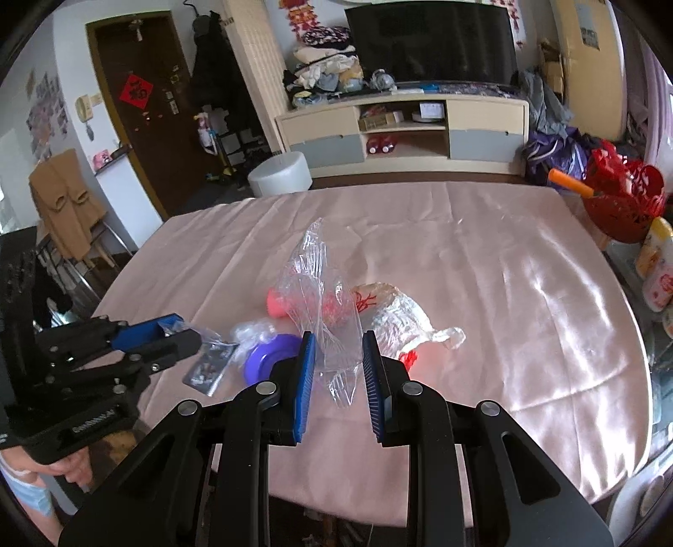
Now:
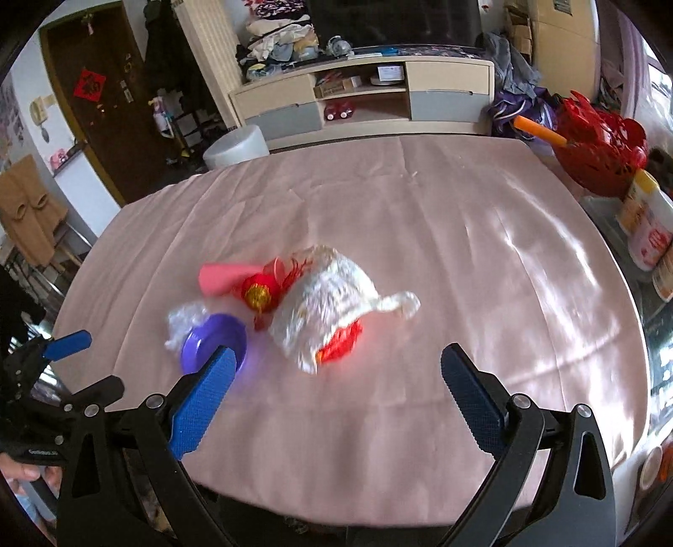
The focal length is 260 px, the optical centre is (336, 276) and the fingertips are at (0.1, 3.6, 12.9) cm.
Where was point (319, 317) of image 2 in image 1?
[386, 343]
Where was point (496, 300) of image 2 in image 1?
[526, 337]
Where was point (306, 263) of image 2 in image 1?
[370, 297]
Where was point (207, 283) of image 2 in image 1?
[275, 306]
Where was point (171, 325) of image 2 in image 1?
[238, 339]
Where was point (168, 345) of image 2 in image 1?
[232, 358]
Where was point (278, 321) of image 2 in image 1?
[345, 344]
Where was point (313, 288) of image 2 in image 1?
[381, 319]
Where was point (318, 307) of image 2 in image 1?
[385, 336]
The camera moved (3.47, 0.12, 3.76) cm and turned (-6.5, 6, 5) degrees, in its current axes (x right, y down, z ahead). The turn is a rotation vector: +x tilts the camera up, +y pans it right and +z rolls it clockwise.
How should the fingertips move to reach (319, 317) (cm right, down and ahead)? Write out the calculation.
In image 1: (386, 343)
Lens distortion: small
Without the rotation = (386, 343) rotated by (6.5, -6, -5) degrees = (362, 308)
Parallax in x = 362 - 319 = 43 px
Pixels from centre = 362 - 336 = 26 px
Depth = (focal length * move right - pixels from centre * move ahead) / parallax = (260 * 3.47 - 26 * 3.76) / 43 = (902.2 - 97.76) / 43 = 804.44 / 43 = 18.7 cm
Right of the camera = (x - centre x) * depth / focal length = (319 - 336) * 18.7 / 260 = -1.2 cm
Down from the camera = (y - centre y) * depth / focal length = (317 - 276) * 18.7 / 260 = 2.9 cm
From the fingertips = (right, down, depth) - fingertips = (-1.2, 2.9, 18.7) - (0.1, 3.6, 12.9) = (-1.3, -0.7, 5.8) cm
Is that point where the fingertips would close? no
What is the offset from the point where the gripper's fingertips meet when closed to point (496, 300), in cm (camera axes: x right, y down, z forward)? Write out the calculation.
In image 1: (526, 337)
Lens distortion: too large to triangulate
Depth by eye: about 19.4 cm
Right of the camera: about 14.0 cm
Down from the camera: about 2.0 cm
From the fingertips = (right, down, depth) - fingertips = (14.0, 2.0, 19.4) - (0.1, 3.6, 12.9) = (13.9, -1.6, 6.5) cm
Is that point where the fingertips would close? no
